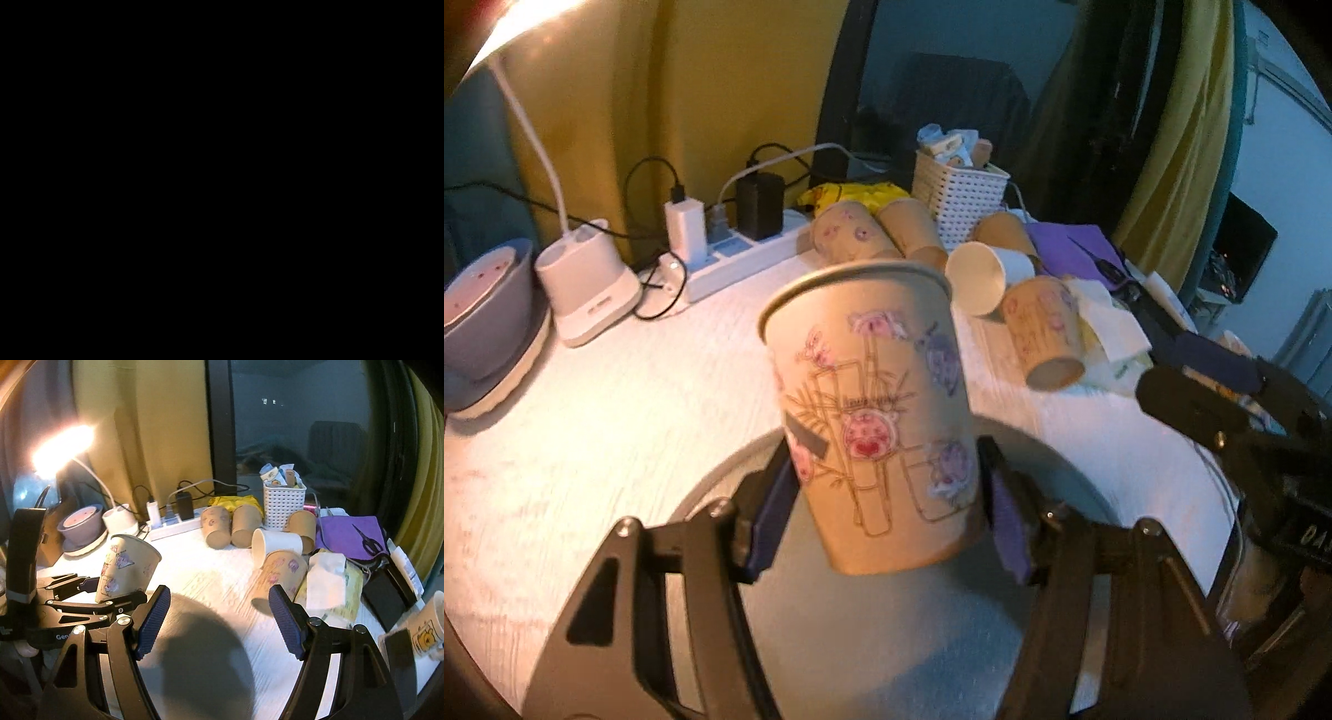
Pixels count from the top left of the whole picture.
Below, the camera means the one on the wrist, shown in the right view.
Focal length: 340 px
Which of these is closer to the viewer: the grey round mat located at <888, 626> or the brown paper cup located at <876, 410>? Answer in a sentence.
Of the brown paper cup located at <876, 410> and the grey round mat located at <888, 626>, the one nearer the lens is the brown paper cup.

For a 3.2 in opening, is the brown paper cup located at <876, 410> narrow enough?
yes

